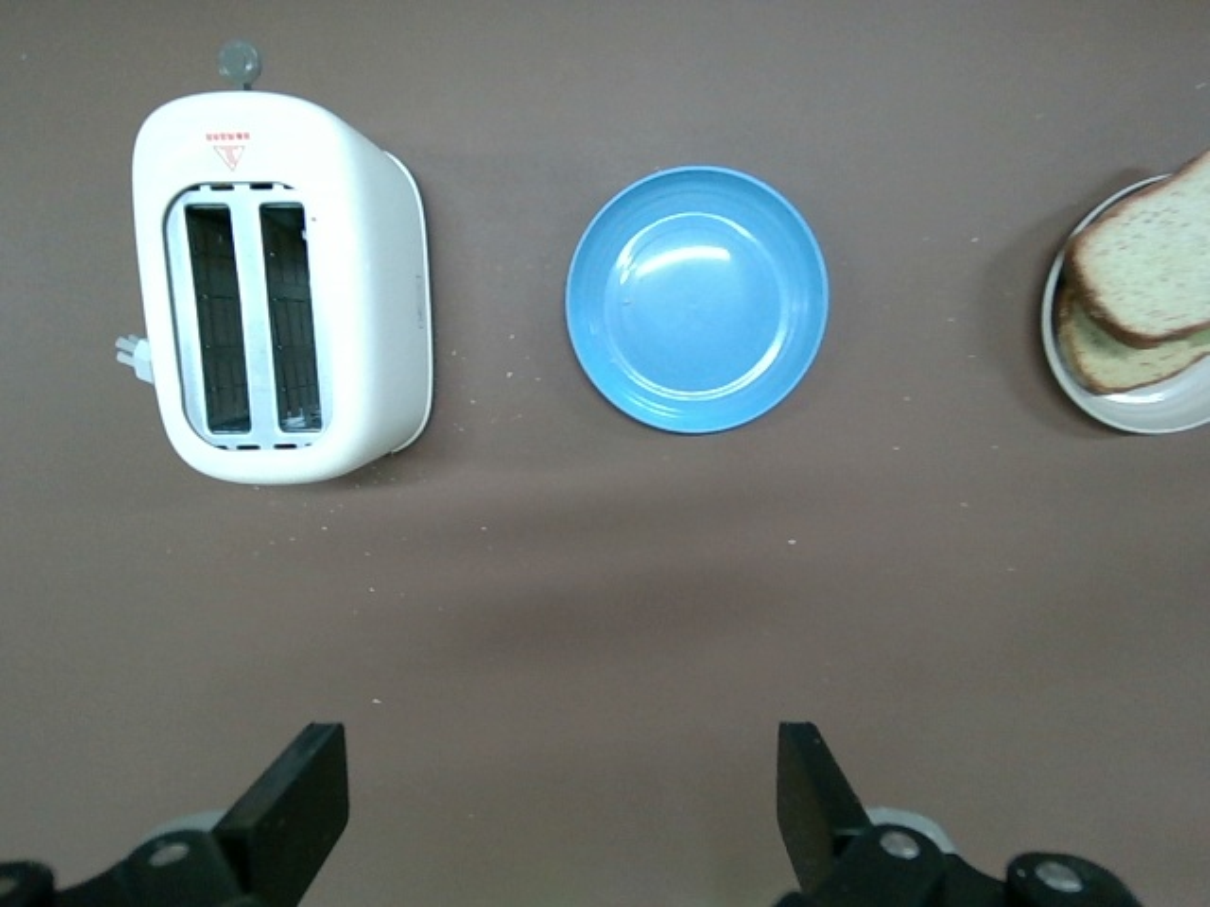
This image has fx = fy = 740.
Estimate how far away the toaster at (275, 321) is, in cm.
41.1
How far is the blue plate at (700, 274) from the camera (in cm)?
55.2
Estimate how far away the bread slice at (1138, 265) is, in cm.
53.2
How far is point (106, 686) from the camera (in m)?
0.619
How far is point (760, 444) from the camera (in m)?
0.597
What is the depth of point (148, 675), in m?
0.618
